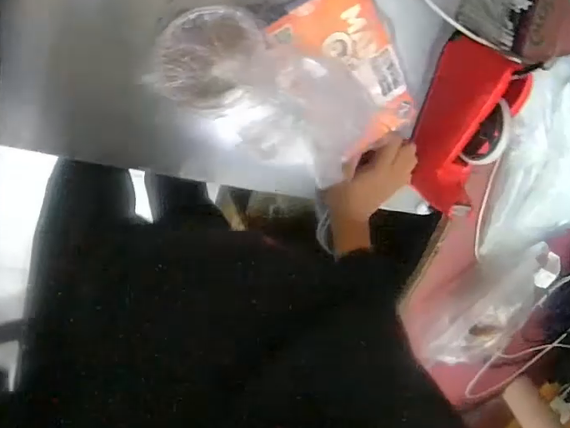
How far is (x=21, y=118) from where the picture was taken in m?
0.447

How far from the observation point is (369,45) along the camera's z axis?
0.469 meters

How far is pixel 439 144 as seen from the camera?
23.95 inches

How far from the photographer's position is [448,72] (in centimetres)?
58.9

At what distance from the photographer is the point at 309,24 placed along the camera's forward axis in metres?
0.436

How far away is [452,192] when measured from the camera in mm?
620

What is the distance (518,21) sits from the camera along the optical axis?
1.960ft

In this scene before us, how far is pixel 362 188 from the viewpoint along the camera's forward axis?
23.50 inches

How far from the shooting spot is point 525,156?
2.092 feet
